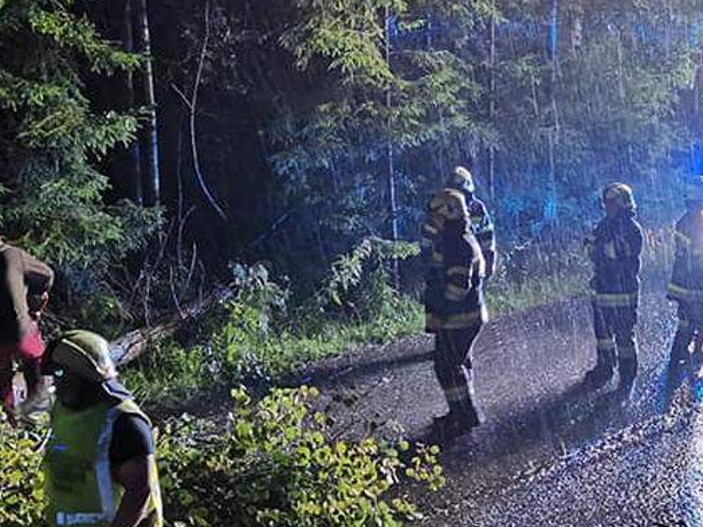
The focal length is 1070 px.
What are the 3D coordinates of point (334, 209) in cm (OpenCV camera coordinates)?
(-19, -62, 1249)

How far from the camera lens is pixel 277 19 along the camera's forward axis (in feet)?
39.5

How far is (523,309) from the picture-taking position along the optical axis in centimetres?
1288

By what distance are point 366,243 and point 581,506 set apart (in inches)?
215

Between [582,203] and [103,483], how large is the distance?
12.8 m

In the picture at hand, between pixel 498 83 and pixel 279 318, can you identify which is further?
pixel 498 83

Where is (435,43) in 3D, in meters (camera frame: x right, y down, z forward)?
(1.08, -2.80, 13.80)

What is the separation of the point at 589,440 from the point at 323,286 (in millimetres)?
4468

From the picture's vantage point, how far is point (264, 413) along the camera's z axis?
649cm

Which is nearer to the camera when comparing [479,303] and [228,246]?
[479,303]

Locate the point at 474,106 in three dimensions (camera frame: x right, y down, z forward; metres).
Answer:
(1.65, -2.10, 14.45)

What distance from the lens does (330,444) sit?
814 cm

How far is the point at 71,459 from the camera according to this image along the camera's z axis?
4.58 m

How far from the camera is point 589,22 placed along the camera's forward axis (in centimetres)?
1589

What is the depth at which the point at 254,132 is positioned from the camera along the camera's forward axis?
41.4ft

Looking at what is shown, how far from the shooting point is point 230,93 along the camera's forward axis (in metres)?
12.5

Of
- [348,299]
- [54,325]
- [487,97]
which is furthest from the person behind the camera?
[487,97]

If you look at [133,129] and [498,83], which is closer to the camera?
[133,129]

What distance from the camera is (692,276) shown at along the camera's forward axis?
966 centimetres

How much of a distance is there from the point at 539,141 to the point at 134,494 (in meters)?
11.6

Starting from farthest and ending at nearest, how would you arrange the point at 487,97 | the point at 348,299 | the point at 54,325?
the point at 487,97, the point at 348,299, the point at 54,325

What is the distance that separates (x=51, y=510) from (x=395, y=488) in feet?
10.9

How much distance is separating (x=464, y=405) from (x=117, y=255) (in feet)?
13.0
